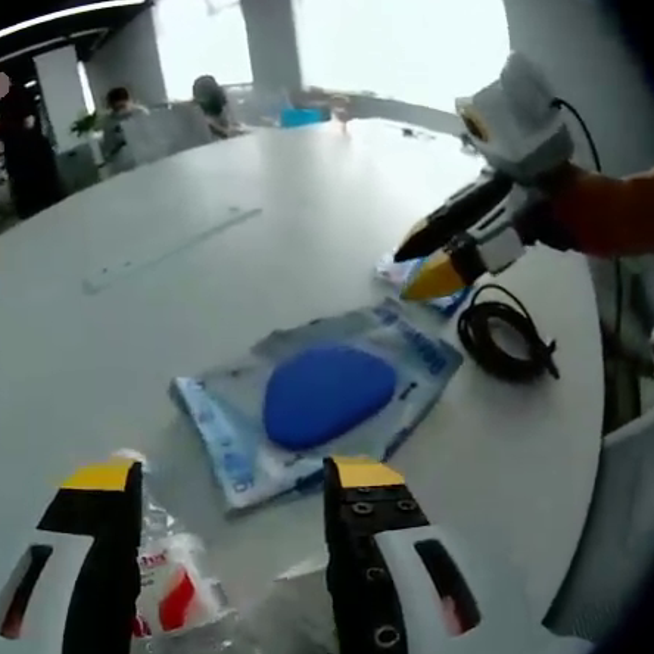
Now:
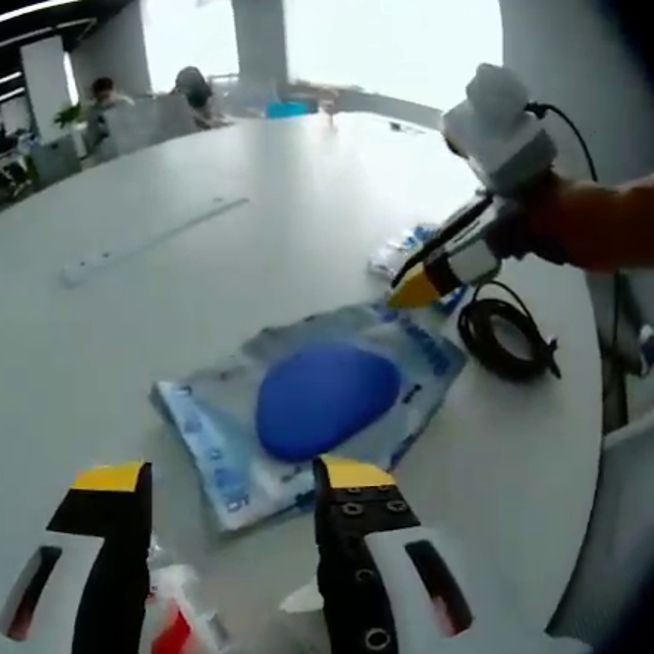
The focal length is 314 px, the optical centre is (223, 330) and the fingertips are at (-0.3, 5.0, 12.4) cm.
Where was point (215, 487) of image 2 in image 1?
[224, 470]
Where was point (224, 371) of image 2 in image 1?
[235, 369]
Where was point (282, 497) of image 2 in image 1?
[283, 480]
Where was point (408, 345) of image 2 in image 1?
[406, 347]
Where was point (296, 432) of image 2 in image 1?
[299, 424]
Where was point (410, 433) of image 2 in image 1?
[404, 427]
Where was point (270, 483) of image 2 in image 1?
[274, 468]
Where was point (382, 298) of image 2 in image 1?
[384, 302]
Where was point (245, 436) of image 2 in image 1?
[253, 427]
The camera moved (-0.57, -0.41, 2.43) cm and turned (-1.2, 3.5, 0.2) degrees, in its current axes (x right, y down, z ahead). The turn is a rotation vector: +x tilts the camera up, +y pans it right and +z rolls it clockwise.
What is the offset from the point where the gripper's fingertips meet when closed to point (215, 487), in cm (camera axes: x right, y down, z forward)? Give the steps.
Match in image 1: (224, 470)
Lens distortion: too large to triangulate
Estimated depth ≈ 16.0 cm
Right of the camera ≈ -0.4 cm
Down from the camera ≈ 8.8 cm
Offset = (right, down, depth) − fingertips = (-0.4, 8.8, 16.0) − (-0.3, 5.0, 12.4) = (-0.1, 3.8, 3.6) cm
Is that point where the fingertips would close? no
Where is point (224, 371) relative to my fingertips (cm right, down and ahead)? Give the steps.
Match in image 1: (235, 369)
Lens distortion: small
Without the rotation = (235, 369) rotated by (1.2, -3.5, -0.2) degrees = (216, 362)
Shift in y = 362 − 371 = -9 px, too small to triangulate
Estimated depth ≈ 21.8 cm
Right of the camera = (x − centre x) × depth ÷ focal length = (224 − 223) × 21.8 ÷ 314 = 0.1 cm
Down from the camera = (y − centre y) × depth ÷ focal length = (371 − 330) × 21.8 ÷ 314 = 2.8 cm
Offset = (right, down, depth) − fingertips = (0.1, 2.8, 21.8) − (-0.3, 5.0, 12.4) = (0.4, -2.2, 9.4) cm
Is that point where the fingertips would close? no
